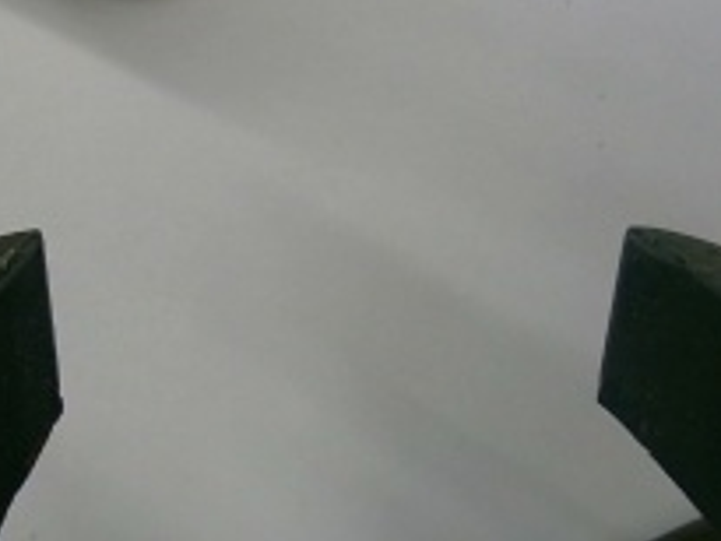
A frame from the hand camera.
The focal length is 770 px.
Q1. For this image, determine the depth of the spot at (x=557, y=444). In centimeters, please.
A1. It's 15.9 cm away.

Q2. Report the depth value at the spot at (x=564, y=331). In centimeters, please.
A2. Estimated at 17.0 cm.

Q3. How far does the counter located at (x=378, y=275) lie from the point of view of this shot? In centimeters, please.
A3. 18.2 cm or so.

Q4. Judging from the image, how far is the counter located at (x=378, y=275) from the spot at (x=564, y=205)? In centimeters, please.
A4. Roughly 4.6 cm.

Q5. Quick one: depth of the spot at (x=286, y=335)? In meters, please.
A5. It's 0.177 m away.

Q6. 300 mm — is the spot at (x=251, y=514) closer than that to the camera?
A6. yes

